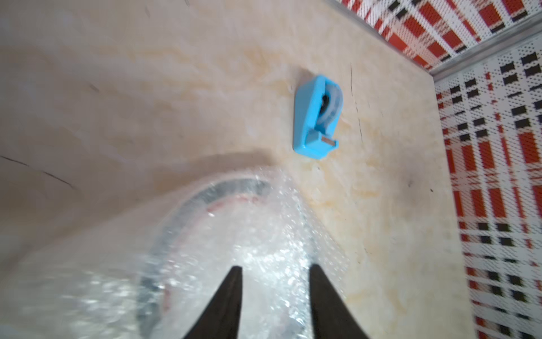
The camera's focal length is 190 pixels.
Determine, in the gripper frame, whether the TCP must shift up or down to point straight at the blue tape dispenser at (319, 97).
up
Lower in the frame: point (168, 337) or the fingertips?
point (168, 337)
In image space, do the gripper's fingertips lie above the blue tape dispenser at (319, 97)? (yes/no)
no
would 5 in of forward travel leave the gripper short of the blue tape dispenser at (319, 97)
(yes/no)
yes
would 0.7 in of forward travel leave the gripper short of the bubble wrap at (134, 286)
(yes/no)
yes
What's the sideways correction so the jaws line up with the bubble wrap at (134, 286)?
11 cm to the left
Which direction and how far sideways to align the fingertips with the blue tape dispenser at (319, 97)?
6 cm to the right
